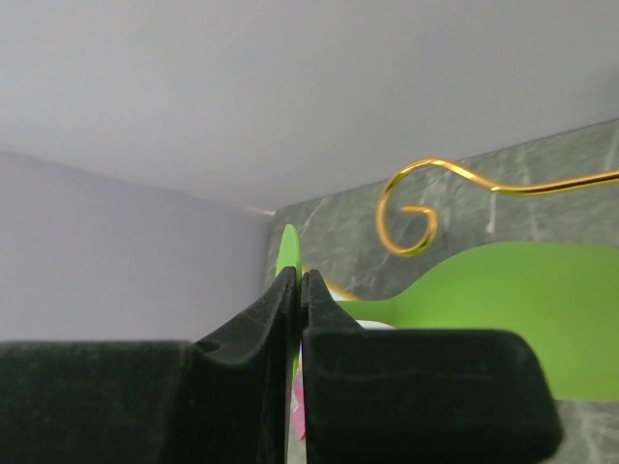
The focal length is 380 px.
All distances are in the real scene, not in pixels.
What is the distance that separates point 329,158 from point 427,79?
0.210m

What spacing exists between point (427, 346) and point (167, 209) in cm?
77.0

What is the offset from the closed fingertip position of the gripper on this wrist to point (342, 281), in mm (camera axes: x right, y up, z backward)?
(44, -66, -454)

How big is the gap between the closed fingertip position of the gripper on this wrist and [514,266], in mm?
85

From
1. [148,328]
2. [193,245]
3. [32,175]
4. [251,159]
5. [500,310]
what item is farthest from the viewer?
[193,245]

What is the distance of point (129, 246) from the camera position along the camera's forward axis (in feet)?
2.271

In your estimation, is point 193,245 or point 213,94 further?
point 193,245

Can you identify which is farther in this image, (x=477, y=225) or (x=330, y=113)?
(x=477, y=225)

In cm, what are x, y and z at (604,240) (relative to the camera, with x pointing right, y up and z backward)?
(25.3, -1.0, -33.2)

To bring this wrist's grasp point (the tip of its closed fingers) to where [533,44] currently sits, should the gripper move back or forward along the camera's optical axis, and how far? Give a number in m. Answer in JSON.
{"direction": "forward", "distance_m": 0.126}

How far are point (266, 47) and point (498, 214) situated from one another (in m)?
0.295

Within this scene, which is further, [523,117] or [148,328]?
[148,328]

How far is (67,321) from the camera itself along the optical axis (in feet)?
2.051

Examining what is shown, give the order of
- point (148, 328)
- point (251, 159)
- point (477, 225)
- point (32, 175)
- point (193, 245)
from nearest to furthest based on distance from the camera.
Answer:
point (477, 225), point (251, 159), point (32, 175), point (148, 328), point (193, 245)

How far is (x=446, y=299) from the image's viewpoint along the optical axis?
0.160 metres

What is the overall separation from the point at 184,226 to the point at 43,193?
238mm

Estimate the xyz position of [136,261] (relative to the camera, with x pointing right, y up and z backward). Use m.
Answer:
(-0.332, -0.059, -0.697)

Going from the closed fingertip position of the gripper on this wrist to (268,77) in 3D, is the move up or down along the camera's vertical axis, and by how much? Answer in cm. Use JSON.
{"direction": "up", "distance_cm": 15.7}

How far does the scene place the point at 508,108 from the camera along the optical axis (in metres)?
0.356

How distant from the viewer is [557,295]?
14.3 cm

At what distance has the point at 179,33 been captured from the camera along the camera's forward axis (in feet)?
0.979

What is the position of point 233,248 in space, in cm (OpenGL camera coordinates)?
(-17.8, -4.2, -81.4)

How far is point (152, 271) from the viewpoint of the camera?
712mm

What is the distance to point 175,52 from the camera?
0.324m

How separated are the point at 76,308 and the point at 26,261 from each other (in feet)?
0.352

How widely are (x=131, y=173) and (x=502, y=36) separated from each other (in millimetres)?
603

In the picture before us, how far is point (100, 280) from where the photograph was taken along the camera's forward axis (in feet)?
2.162
